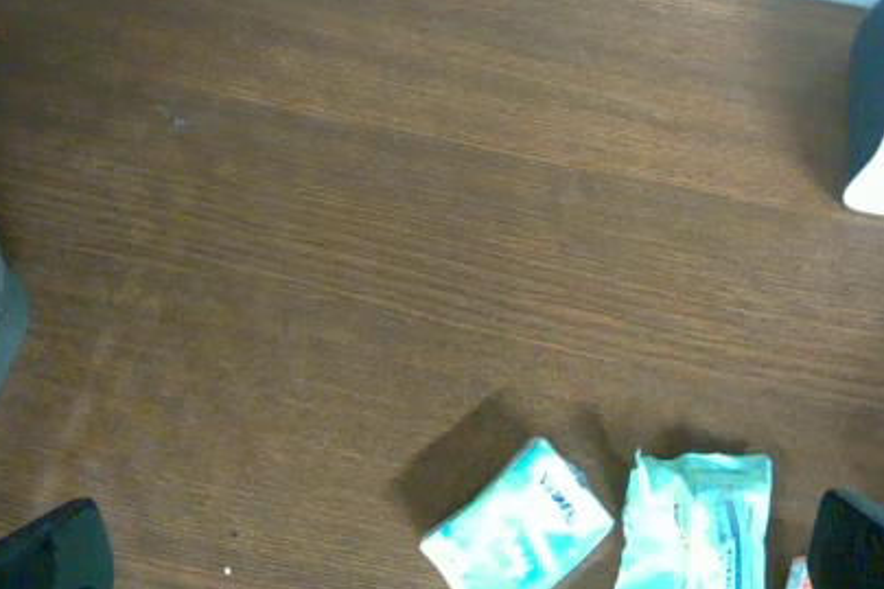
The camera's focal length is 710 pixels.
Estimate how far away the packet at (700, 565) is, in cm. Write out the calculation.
True span ≈ 6.3 cm
Endpoints: (621, 563), (765, 568)
Span in the image = √((765 − 621)² + (568 − 563)²) = 144 px
Depth = focal length × true span / span in the image = 710 × 6.3 / 144 = 31.1 cm
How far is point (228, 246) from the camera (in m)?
0.39
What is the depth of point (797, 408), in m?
0.37
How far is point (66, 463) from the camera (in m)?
0.35
